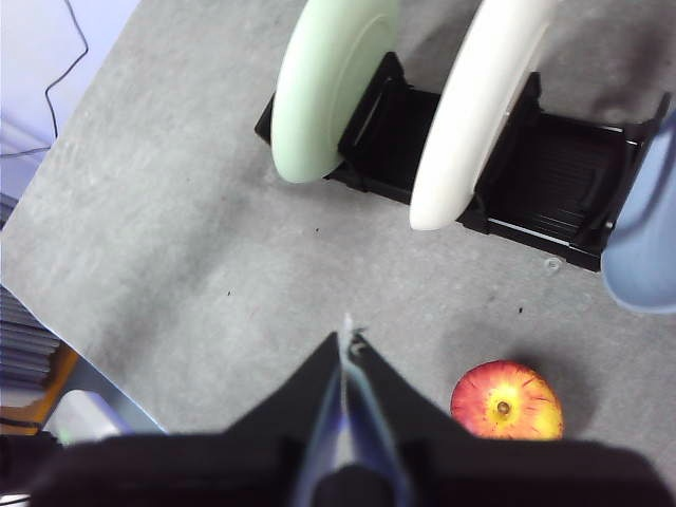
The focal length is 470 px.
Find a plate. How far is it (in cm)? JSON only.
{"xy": [341, 39], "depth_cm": 34.8}
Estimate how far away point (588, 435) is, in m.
0.337
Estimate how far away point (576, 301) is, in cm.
36.9
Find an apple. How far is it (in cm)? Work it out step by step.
Position in the image: (501, 400)
Endpoints: (451, 399), (558, 399)
Size in the image = 558 − 451 = 107 px
Real size ≈ 6.7 cm
Distance = focal length × real size / size in the image = 470 × 6.7 / 107 = 29.4 cm
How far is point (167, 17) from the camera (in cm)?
76.0
